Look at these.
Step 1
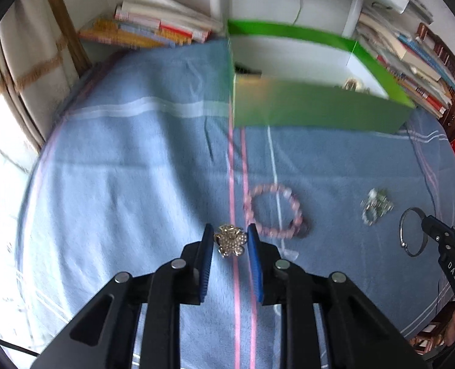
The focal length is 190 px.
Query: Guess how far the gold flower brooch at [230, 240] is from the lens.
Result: The distance between the camera and the gold flower brooch at [230, 240] comes out to 12.3 centimetres.
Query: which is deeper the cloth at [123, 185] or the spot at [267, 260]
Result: Between the spot at [267, 260] and the cloth at [123, 185], the one that lies farther from the camera is the cloth at [123, 185].
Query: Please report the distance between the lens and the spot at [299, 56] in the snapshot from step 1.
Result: Looking through the camera, the spot at [299, 56] in the snapshot from step 1 is about 28.4 centimetres away.
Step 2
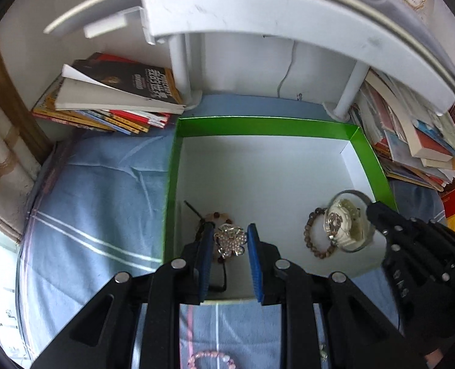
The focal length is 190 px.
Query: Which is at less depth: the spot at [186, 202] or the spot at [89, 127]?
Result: Weighing the spot at [186, 202] against the spot at [89, 127] for camera distance, the nearer is the spot at [186, 202].
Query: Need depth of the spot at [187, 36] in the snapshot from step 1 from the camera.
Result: The spot at [187, 36] in the snapshot from step 1 lies at roughly 28.6 centimetres from the camera.
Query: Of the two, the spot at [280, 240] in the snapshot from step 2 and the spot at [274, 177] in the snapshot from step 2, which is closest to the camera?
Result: Out of the spot at [280, 240] in the snapshot from step 2 and the spot at [274, 177] in the snapshot from step 2, closest to the camera is the spot at [280, 240] in the snapshot from step 2.
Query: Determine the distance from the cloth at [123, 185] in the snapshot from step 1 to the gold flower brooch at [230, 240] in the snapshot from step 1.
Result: The estimated distance from the gold flower brooch at [230, 240] in the snapshot from step 1 to the cloth at [123, 185] in the snapshot from step 1 is 13.9 centimetres.
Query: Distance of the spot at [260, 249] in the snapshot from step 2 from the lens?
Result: The spot at [260, 249] in the snapshot from step 2 sits 8.8 centimetres from the camera.
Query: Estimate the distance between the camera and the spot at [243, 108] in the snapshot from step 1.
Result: From the lens, the spot at [243, 108] in the snapshot from step 1 is about 18.1 centimetres away.
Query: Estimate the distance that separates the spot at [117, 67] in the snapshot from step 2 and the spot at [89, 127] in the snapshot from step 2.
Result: As the crow flies, the spot at [117, 67] in the snapshot from step 2 to the spot at [89, 127] in the snapshot from step 2 is 12.7 centimetres.
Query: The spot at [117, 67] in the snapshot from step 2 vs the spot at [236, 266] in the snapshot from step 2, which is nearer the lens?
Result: Between the spot at [117, 67] in the snapshot from step 2 and the spot at [236, 266] in the snapshot from step 2, the one that comes first in depth is the spot at [236, 266] in the snapshot from step 2.
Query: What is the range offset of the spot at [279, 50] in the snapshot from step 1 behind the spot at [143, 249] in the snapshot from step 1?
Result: With the spot at [143, 249] in the snapshot from step 1 set to zero depth, the spot at [279, 50] in the snapshot from step 1 sits at 12.0 centimetres.
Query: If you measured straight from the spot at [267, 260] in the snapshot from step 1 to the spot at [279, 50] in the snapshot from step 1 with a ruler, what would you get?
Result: The distance of the spot at [267, 260] in the snapshot from step 1 from the spot at [279, 50] in the snapshot from step 1 is about 36.0 centimetres.
